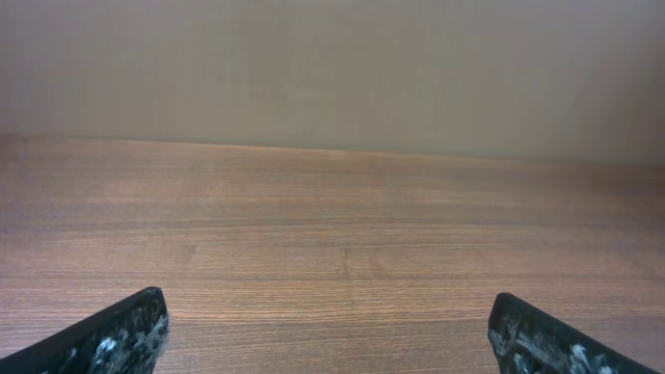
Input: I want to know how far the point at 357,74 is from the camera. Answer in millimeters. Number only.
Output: 580
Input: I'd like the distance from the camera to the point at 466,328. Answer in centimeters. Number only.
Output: 30.5
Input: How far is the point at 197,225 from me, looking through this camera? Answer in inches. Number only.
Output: 15.5
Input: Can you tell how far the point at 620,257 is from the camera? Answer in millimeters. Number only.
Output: 428
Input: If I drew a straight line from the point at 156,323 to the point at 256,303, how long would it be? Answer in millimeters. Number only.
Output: 228
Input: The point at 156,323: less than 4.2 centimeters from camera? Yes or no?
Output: no
